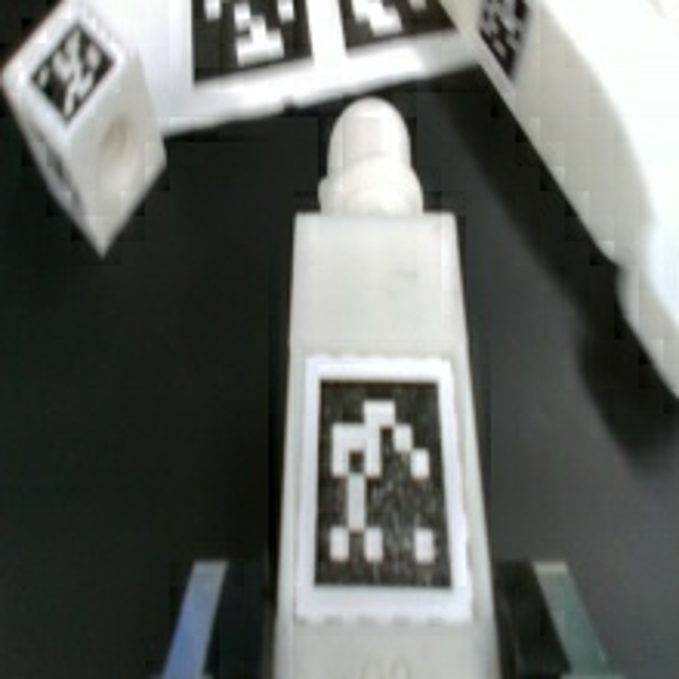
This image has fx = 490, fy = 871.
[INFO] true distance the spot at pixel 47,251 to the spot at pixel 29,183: 2.1 centimeters
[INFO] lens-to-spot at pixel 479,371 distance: 15.5 centimeters
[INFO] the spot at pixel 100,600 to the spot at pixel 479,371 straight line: 11.8 centimeters
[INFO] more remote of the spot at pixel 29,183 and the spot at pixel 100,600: The spot at pixel 29,183
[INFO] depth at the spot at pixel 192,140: 18.4 centimeters
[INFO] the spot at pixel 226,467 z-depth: 14.8 centimeters
